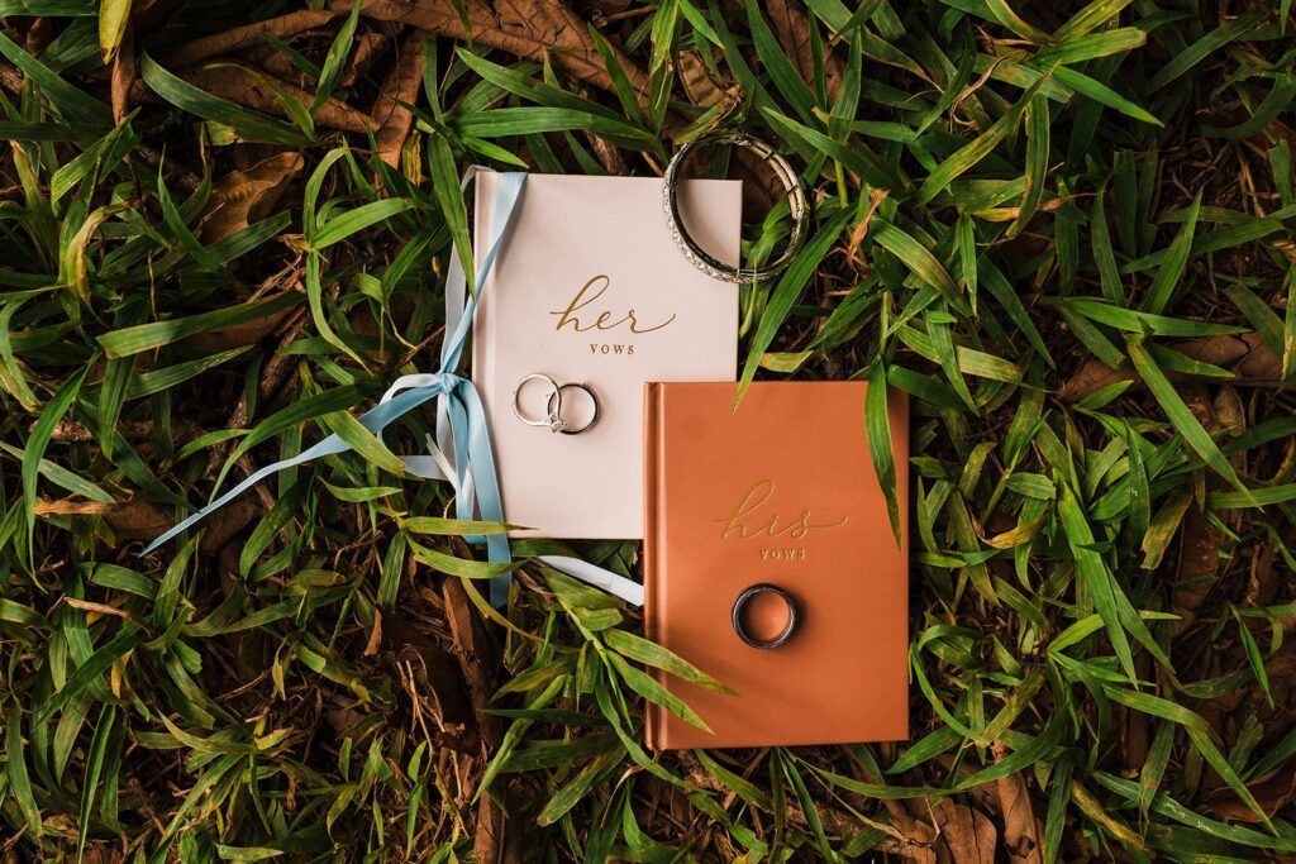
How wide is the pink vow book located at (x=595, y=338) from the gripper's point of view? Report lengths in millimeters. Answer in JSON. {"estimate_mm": 100}
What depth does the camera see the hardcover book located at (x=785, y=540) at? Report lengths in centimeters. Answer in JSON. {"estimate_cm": 38.7}
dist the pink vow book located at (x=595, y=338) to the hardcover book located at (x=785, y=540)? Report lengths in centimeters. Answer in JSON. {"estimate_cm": 10.4}
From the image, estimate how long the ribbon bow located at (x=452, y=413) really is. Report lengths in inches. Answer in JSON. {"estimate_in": 7.7}
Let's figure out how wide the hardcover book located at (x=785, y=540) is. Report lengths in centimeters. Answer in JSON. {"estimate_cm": 10.0}
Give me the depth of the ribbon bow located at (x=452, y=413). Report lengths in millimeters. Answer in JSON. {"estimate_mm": 373}
